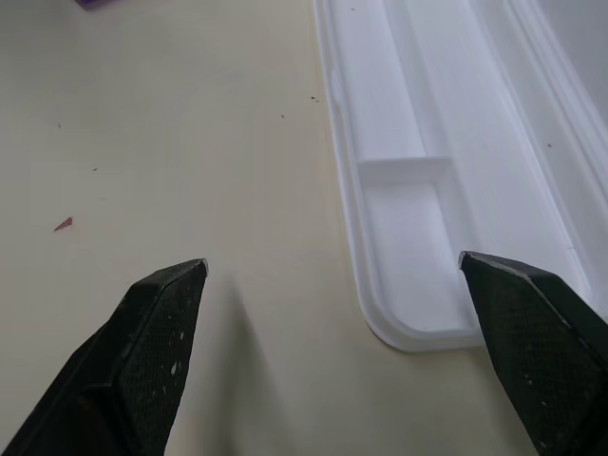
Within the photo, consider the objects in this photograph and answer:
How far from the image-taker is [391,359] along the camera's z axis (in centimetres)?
11.7

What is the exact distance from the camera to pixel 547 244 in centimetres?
13.3

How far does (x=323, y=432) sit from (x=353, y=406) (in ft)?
0.038

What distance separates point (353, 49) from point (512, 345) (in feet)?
0.484

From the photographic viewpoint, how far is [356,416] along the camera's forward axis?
111mm

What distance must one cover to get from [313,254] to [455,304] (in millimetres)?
50

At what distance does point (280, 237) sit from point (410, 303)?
4.9cm

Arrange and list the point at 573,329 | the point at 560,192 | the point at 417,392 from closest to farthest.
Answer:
1. the point at 573,329
2. the point at 417,392
3. the point at 560,192

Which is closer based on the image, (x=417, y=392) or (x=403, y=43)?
(x=417, y=392)

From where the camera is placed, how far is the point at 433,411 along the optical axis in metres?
0.111

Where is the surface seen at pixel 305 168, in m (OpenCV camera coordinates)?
(0.002, -0.024, 0.146)

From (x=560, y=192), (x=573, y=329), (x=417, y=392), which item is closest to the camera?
(x=573, y=329)

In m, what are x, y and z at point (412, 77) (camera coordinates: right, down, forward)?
(0.051, -0.068, 0.167)

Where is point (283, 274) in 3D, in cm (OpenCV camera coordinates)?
(-0.5, 1.5, 12.8)

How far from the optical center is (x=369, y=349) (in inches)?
4.63

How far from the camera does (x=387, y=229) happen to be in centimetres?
13.6

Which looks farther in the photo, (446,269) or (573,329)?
(446,269)

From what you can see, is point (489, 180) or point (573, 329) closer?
point (573, 329)

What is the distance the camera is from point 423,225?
13.7cm

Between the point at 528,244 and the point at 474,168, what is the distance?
3.5cm

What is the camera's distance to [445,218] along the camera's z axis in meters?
0.138

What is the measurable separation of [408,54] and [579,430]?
16.1cm

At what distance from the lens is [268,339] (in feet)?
0.391
